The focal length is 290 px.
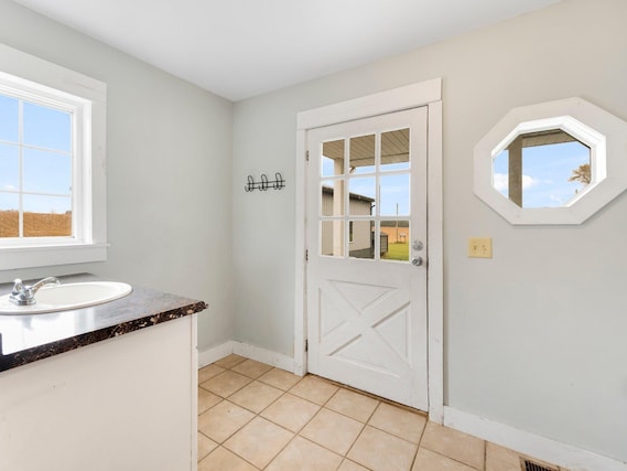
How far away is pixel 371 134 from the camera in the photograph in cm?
212

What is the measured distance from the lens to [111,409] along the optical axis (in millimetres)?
929

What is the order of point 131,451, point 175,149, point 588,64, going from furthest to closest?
point 175,149, point 588,64, point 131,451

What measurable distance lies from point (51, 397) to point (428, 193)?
78.1 inches

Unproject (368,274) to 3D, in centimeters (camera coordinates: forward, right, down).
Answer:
(213, 39, 28)

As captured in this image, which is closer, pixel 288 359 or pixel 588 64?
pixel 588 64

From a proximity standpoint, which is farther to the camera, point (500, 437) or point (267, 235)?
point (267, 235)

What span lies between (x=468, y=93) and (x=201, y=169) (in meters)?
2.04

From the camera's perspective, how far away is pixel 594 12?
1.51m

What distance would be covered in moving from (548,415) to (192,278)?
97.7 inches

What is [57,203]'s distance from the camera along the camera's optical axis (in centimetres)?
172

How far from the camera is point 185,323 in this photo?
45.8 inches

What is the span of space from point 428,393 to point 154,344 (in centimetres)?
169

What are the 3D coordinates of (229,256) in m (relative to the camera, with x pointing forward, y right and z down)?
(2.76, -0.81, 0.20)

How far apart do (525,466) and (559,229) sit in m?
1.23

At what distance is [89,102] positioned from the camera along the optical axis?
5.80 ft

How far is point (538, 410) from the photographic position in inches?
64.0

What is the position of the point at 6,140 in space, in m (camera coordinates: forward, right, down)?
(1.51, -1.66, -0.51)

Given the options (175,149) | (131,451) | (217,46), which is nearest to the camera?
(131,451)

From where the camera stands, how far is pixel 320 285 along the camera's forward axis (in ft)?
7.64

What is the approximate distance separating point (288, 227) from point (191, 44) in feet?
4.72

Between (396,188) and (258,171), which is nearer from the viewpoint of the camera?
(396,188)

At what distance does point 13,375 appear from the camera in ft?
2.39
